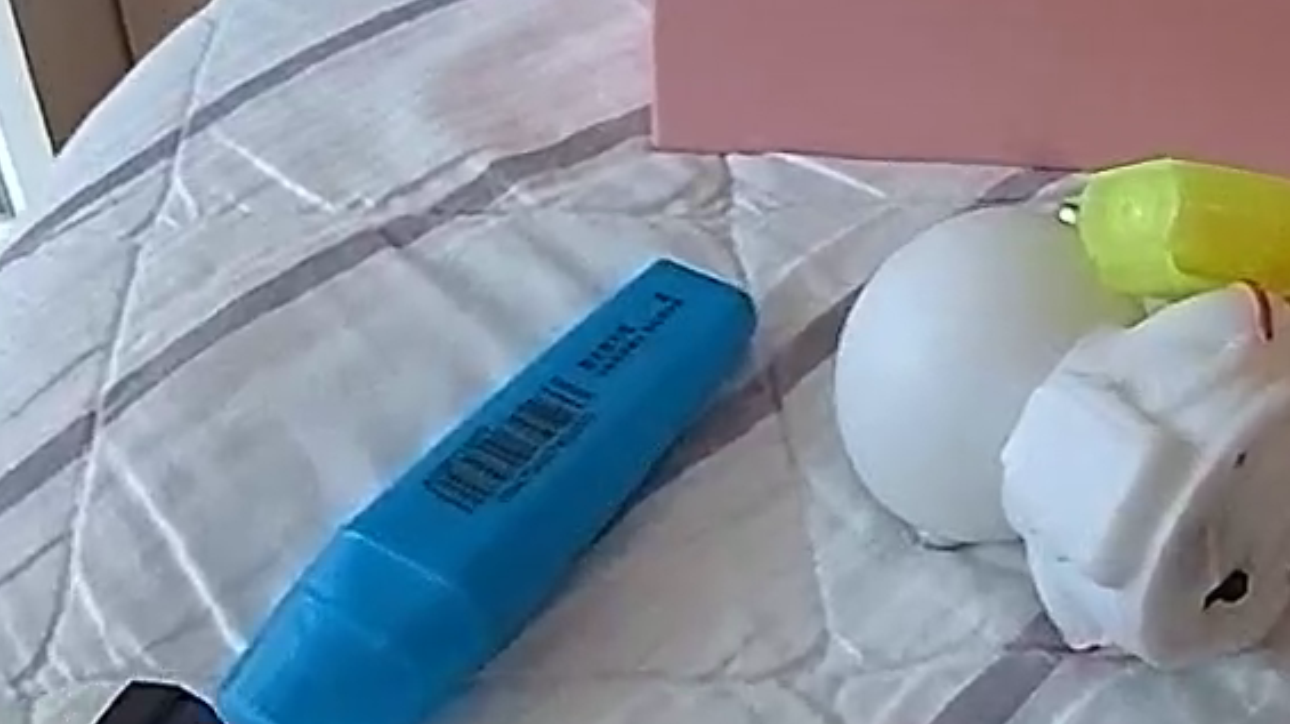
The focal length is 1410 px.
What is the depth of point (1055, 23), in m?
0.254
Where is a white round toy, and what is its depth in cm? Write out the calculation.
Position in the image: (946, 346)
Opposite edges: (886, 505), (1048, 214)
Apparent size = sqrt((1048 - 886)**2 + (505 - 214)**2) = 333 px
Real size ~ 4.5 cm
Depth = focal length * real size / apparent size = 1410 * 4.5 / 333 = 19.1 cm
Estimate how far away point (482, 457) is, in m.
0.187
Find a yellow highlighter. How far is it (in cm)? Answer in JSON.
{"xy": [1161, 222], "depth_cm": 17.6}
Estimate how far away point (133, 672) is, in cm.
16.9
